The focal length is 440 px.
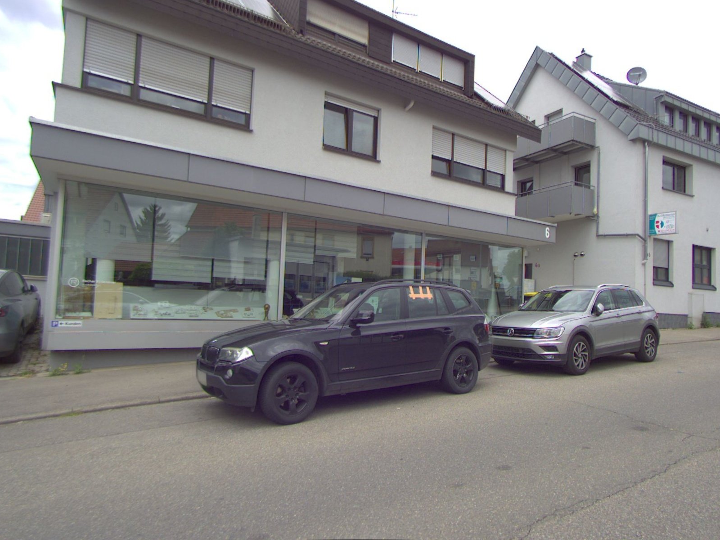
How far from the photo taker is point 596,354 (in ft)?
32.9

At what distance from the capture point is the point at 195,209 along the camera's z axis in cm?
940

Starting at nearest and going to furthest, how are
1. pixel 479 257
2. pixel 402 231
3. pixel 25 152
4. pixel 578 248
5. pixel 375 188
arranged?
1. pixel 25 152
2. pixel 375 188
3. pixel 402 231
4. pixel 479 257
5. pixel 578 248

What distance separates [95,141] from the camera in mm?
7308

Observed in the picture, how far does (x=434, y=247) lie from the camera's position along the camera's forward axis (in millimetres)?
17234

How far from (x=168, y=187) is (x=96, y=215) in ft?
4.61

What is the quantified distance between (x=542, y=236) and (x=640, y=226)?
6.65 m

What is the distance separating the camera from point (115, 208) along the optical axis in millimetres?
8689

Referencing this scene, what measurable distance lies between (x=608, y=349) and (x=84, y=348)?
32.5 ft

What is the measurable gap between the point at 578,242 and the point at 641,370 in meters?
12.3

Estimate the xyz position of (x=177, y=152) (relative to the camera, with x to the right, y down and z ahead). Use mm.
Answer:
(-3225, -2002, 7897)

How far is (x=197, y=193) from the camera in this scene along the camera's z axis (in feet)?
29.4

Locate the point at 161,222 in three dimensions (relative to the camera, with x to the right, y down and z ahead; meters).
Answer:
(-4.07, -0.94, 9.12)

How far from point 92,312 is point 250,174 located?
4745 millimetres

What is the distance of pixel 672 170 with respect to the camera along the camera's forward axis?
765 inches

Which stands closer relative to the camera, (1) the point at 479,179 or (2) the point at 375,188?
(2) the point at 375,188

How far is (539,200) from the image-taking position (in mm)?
19167

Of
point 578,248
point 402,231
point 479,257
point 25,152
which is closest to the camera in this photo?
point 25,152

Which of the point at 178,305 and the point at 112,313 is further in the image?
the point at 178,305

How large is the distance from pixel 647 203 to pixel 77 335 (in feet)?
63.4

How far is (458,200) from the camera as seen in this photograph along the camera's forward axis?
13.4 m

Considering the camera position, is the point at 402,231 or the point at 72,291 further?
the point at 402,231

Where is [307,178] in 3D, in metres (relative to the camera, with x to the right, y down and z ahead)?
(-1.10, -1.82, 9.24)
